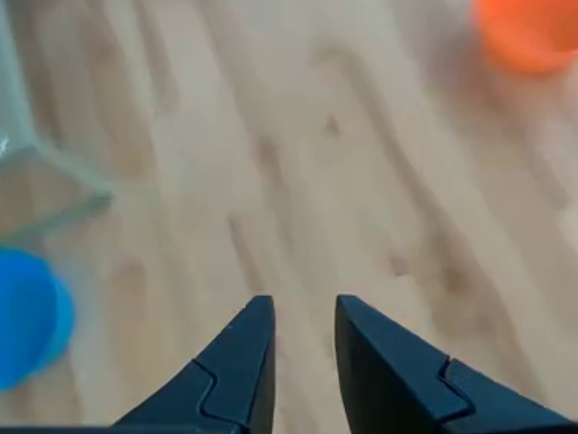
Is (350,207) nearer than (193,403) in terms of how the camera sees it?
No

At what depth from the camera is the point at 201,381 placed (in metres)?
0.068

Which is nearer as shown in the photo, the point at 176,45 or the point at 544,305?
the point at 544,305

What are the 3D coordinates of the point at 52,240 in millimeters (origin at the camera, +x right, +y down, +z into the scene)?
(-236, 23, 493)

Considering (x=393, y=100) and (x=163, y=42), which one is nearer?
(x=393, y=100)

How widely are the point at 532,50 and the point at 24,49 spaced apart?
535 millimetres

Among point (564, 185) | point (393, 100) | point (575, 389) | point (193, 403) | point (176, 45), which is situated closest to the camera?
point (193, 403)

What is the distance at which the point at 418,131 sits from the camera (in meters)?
0.471

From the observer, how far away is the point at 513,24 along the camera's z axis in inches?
19.20

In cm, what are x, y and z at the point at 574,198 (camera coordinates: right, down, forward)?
(23.8, -1.5, 43.3)

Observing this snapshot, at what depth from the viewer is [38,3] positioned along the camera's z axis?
0.589m

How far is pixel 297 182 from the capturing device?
0.474m

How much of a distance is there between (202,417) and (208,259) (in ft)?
1.345

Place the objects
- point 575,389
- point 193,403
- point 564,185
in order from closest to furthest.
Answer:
point 193,403, point 575,389, point 564,185

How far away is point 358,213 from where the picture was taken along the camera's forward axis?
1.498 feet

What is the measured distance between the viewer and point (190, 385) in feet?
0.219

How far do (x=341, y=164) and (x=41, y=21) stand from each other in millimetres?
394

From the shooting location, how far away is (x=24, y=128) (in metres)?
0.371

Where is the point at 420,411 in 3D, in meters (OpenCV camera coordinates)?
(0.017, 0.026, 0.066)

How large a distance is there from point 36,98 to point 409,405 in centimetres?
58.3

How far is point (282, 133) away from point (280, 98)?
3.7 centimetres

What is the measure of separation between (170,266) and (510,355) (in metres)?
0.300

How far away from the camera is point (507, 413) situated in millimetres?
62
